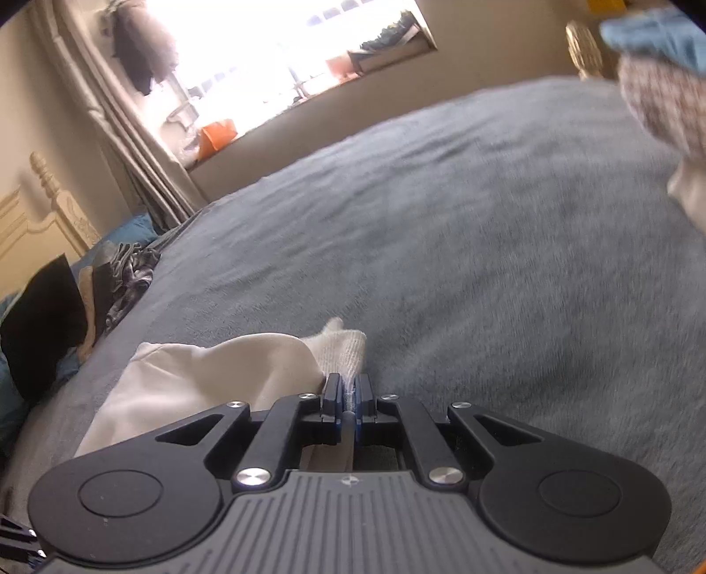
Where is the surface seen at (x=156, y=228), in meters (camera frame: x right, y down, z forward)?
(-0.989, -0.349, 1.432)

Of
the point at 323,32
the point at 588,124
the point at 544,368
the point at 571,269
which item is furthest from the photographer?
the point at 323,32

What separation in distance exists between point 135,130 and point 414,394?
6.127 ft

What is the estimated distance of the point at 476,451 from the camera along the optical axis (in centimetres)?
6.5

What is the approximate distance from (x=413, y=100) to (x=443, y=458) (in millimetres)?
1458

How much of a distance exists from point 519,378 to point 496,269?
0.082m

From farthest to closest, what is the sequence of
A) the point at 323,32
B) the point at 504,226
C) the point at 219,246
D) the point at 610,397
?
the point at 323,32, the point at 219,246, the point at 504,226, the point at 610,397

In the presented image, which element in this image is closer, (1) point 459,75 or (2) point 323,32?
(1) point 459,75

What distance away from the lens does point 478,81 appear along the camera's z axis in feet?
3.450

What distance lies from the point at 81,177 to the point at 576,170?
192.9 centimetres

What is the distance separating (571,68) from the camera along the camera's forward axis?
2.795 ft

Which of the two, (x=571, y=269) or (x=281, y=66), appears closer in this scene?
(x=571, y=269)

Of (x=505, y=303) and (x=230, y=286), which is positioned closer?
(x=505, y=303)

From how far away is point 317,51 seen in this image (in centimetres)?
165.6

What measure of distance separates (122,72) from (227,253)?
1893 mm

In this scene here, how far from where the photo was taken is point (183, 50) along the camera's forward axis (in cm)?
154.2

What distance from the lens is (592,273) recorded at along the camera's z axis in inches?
5.96

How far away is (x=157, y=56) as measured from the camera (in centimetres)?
127.2

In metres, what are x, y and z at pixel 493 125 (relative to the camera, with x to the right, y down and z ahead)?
(0.204, -0.245, 0.388)

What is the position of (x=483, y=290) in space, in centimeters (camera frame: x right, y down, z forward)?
(8.0, -0.4, 18.5)

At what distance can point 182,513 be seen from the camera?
4.2cm

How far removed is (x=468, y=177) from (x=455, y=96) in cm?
113.6

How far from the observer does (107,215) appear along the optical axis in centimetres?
131.0
